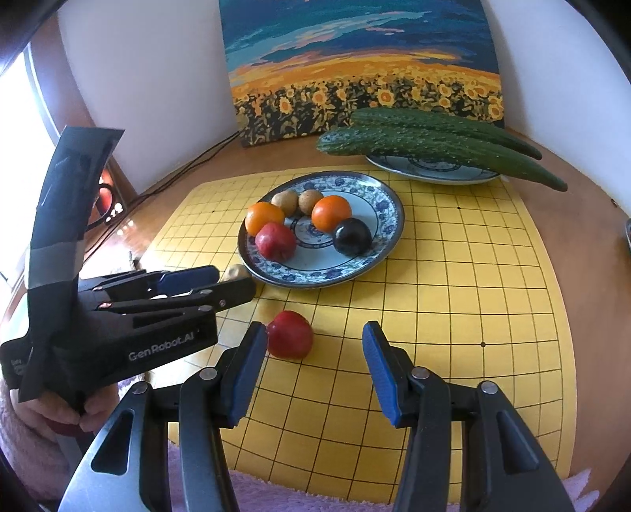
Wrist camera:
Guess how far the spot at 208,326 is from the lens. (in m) 0.105 meters
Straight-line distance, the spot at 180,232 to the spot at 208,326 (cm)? 22.7 centimeters
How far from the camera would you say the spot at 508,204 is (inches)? 7.6 inches
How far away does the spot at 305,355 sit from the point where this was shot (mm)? 138 millimeters
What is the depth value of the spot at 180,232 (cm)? 28.0 centimeters
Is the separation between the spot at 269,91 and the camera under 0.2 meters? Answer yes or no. no
